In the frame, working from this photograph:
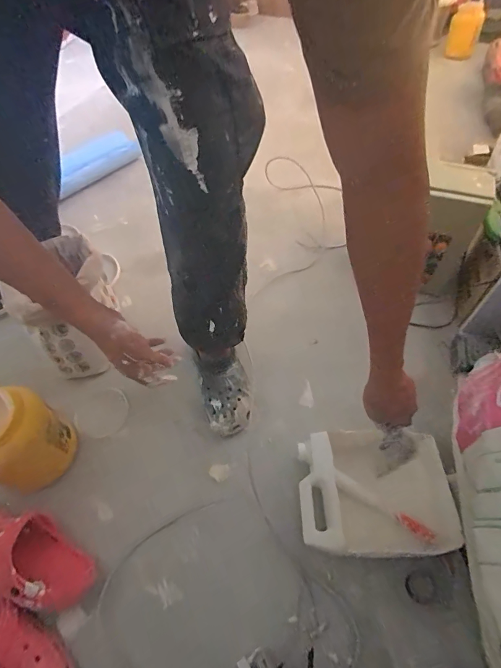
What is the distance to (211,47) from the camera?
36.8cm

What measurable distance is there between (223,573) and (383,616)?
274 mm

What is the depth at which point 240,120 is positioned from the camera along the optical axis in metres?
0.416

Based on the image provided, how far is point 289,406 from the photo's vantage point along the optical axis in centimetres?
81.5

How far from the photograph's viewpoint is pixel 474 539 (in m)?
0.448

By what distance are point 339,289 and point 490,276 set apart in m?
0.349

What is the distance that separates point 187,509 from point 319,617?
0.292 metres

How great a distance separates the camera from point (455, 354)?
847mm

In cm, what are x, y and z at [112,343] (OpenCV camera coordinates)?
(-19.0, 1.3, 48.8)

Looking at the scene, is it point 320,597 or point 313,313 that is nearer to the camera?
point 320,597

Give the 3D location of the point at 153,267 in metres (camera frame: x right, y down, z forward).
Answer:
(-0.337, -0.230, 1.223)

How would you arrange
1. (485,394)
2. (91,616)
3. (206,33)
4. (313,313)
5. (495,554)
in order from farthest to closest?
(313,313)
(91,616)
(485,394)
(495,554)
(206,33)

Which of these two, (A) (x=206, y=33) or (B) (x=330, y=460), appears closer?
(A) (x=206, y=33)

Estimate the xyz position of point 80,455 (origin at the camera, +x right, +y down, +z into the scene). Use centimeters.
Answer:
(-36.6, 26.1, 75.9)

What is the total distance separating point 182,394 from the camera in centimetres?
82.0

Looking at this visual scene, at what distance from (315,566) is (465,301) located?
2.305 feet

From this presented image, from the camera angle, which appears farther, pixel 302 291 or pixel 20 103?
pixel 302 291

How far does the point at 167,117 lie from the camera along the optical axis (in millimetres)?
386

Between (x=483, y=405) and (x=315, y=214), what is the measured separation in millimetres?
807

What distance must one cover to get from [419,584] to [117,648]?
511 millimetres

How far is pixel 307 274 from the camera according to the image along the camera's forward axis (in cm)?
105.7

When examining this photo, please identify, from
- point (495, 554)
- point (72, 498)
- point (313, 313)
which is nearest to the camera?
point (495, 554)

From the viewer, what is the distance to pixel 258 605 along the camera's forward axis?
0.595 meters
